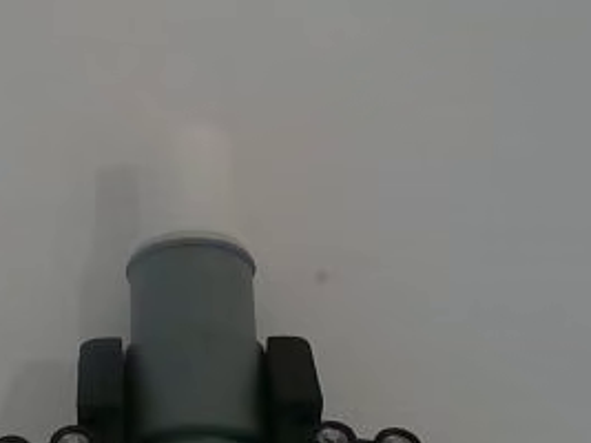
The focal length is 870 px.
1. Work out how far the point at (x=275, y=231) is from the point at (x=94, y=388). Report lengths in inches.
2.6 inches
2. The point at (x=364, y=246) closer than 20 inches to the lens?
yep
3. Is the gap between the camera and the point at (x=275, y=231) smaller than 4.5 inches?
nope
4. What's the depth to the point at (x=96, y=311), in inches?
7.5 inches
